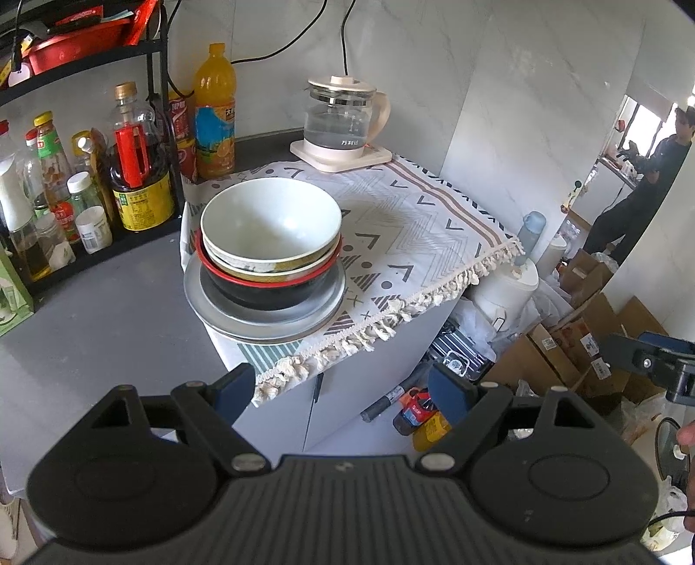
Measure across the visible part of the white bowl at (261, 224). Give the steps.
Physical size ≈ 15.3 cm
Edge pixels: (200, 225), (340, 225)
Size in the image = 340 − 200 = 140 px
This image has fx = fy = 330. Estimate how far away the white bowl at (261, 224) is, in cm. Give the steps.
Distance = focal length × physical size / size in the image = 330 × 15.3 / 140 = 36.1 cm
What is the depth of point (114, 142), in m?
0.365
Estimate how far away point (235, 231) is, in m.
0.374
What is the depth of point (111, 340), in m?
0.344
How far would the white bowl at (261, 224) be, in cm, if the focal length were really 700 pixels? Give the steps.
Distance = focal length × physical size / size in the image = 700 × 15.3 / 140 = 76.5 cm
